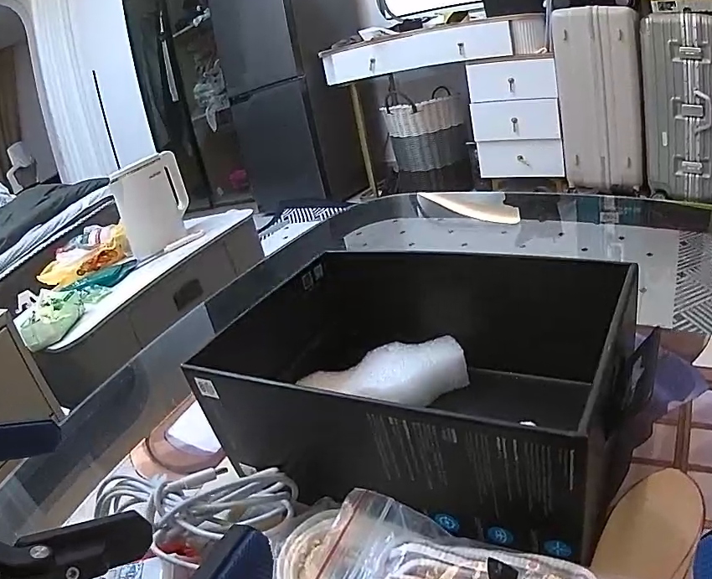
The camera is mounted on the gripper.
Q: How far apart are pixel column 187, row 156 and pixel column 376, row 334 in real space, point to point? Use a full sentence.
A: The direct distance between pixel column 187, row 156 and pixel column 376, row 334 works out to 299.6 cm.
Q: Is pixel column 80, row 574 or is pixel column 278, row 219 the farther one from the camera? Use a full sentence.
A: Of the two, pixel column 80, row 574 and pixel column 278, row 219, the farther is pixel column 278, row 219.
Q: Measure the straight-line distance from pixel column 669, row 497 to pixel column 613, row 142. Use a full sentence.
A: A straight line from pixel column 669, row 497 to pixel column 613, row 142 would be 176.7 cm long.
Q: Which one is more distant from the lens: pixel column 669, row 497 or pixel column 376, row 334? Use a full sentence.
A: For pixel column 669, row 497 versus pixel column 376, row 334, the deeper object is pixel column 376, row 334.
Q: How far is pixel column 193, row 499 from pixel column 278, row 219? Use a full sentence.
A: The straight-line distance between pixel column 193, row 499 and pixel column 278, row 219 is 235.6 cm.
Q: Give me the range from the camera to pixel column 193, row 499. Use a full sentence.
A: From the viewpoint of this photo, pixel column 193, row 499 is 19.9 cm away.
